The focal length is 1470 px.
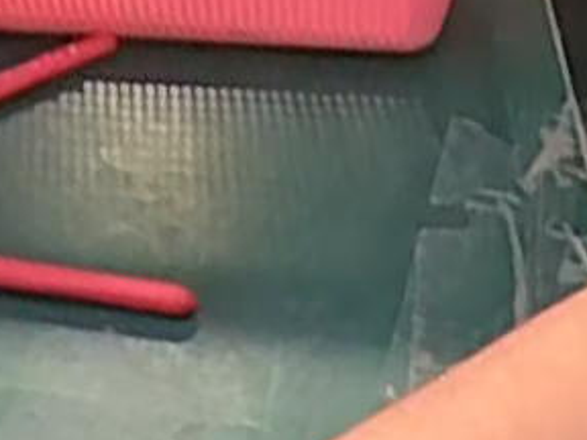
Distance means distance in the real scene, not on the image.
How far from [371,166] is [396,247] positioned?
3.6 centimetres

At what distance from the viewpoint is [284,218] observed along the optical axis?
0.439 metres

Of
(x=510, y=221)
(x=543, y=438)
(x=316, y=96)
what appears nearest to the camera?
(x=543, y=438)

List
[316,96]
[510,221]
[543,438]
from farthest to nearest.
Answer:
[316,96] → [510,221] → [543,438]

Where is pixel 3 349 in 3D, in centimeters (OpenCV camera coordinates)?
(-7.7, 3.4, 39.7)

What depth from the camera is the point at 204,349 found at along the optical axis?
39.7 centimetres

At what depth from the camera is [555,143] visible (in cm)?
47.2

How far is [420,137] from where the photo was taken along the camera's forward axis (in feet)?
1.548

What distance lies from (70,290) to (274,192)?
73 millimetres

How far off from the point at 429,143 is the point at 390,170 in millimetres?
21

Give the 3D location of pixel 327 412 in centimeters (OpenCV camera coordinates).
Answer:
(0.9, 4.9, 37.9)

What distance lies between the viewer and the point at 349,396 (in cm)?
38.5

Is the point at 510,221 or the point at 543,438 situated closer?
the point at 543,438

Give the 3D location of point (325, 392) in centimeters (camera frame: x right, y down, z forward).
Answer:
(0.8, 4.5, 38.5)

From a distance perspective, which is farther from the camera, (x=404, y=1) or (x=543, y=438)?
(x=404, y=1)

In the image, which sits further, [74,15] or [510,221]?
[74,15]

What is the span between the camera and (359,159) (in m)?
0.462

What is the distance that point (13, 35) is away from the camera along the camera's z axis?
51.3 centimetres

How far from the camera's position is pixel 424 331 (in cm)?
40.1

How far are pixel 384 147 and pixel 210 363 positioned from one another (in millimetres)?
108

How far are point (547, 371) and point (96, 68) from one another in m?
0.267

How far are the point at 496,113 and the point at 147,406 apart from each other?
0.169 m

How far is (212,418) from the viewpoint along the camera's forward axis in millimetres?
377
